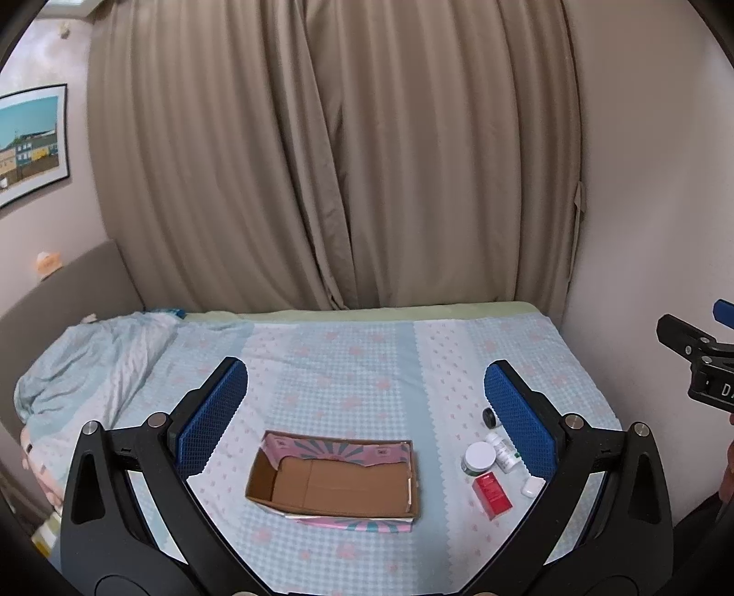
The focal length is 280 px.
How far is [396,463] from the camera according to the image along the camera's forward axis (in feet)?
1.724

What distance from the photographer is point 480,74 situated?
0.676 meters

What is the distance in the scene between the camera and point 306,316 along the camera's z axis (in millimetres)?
1091

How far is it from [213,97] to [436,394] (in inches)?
46.89

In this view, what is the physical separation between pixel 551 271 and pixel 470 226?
0.428 metres

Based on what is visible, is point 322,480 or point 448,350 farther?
point 448,350

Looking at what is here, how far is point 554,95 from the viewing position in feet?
2.220

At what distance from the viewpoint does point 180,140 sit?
2.600 feet

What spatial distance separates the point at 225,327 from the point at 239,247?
34.1 centimetres

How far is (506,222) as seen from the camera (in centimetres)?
90.8

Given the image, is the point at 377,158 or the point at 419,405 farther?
the point at 377,158

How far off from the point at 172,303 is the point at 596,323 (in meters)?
1.767

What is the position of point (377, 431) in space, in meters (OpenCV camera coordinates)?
(0.023, 0.342, 0.604)

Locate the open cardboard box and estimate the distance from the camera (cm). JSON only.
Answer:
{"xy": [335, 481], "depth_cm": 49.7}

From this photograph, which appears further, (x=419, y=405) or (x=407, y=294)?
(x=407, y=294)

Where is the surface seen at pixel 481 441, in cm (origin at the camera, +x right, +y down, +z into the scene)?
(25.8, 35.4, 53.9)

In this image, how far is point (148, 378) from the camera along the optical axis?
29.82 inches

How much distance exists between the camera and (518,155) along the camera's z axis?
30.83 inches
